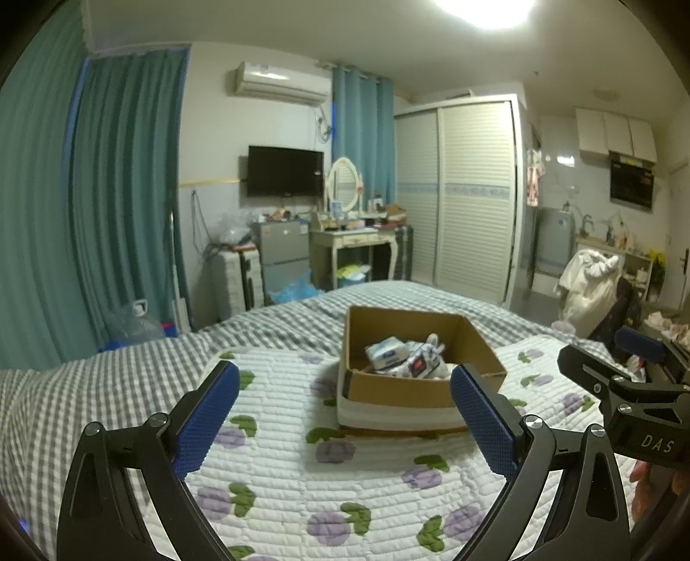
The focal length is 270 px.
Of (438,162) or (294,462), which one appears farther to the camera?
(438,162)

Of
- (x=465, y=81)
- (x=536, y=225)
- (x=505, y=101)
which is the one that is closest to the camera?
(x=505, y=101)

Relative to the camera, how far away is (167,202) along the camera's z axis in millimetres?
1630

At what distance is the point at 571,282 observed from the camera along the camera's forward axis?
1.209 meters

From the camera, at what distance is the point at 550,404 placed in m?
0.294

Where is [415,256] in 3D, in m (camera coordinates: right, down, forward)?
(0.796, -0.369, 2.827)

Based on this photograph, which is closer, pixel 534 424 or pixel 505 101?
pixel 534 424

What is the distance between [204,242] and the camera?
183.1 centimetres

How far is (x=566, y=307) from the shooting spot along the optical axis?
1.235 meters

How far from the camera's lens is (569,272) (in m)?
1.240

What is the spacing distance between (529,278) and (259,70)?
11.702 feet

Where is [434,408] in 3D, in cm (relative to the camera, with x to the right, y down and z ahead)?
(11.2, 14.4, 28.9)

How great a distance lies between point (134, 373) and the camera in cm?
34.4

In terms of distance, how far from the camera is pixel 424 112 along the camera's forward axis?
2.269 meters

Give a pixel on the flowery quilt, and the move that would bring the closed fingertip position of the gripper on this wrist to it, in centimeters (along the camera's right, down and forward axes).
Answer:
[276, 483], offset (-7.5, 18.6, 10.8)

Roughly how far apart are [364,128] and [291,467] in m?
2.870

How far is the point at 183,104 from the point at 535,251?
3.936 metres

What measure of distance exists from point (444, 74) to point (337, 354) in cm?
322.2
